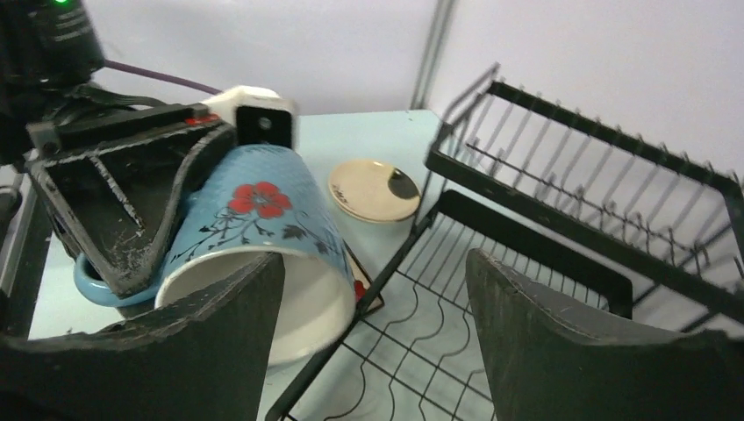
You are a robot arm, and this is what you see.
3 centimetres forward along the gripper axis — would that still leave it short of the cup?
no
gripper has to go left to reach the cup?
yes
